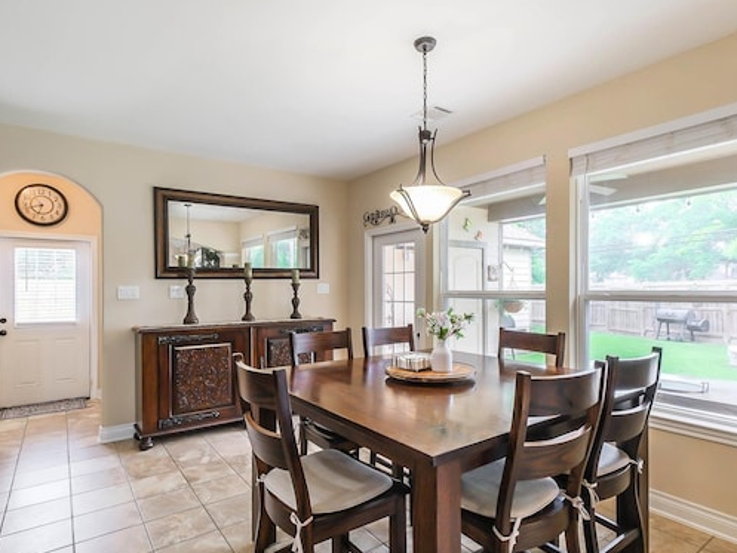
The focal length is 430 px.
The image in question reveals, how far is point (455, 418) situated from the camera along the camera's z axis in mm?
1459

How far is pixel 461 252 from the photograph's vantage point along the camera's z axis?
12.5ft

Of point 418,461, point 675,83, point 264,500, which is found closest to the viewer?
point 418,461

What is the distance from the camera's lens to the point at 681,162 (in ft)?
8.15

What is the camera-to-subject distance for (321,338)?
8.50ft

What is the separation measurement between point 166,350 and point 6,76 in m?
2.07

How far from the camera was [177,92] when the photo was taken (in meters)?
2.76

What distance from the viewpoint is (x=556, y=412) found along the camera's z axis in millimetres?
1305

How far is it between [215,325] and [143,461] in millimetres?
1155

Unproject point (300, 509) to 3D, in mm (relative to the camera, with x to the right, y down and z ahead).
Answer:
(-220, 749, 1350)

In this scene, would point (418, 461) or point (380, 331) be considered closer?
point (418, 461)

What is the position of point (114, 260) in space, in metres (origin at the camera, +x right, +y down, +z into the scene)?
(-2.15, -0.14, 3.60)

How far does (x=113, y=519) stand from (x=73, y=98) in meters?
2.63

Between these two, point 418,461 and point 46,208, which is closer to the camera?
point 418,461

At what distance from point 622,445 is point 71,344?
5.31 m

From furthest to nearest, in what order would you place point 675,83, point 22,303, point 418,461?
1. point 22,303
2. point 675,83
3. point 418,461

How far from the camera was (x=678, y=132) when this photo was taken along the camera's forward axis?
94.3 inches

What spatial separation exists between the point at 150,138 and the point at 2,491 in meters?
2.72

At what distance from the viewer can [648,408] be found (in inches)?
65.4

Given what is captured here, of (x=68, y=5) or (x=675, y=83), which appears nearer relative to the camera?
(x=68, y=5)

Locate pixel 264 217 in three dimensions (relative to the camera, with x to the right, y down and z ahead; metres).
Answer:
(-1.08, -0.61, 4.40)

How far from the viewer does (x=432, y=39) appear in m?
2.17

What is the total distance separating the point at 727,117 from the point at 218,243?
12.6ft
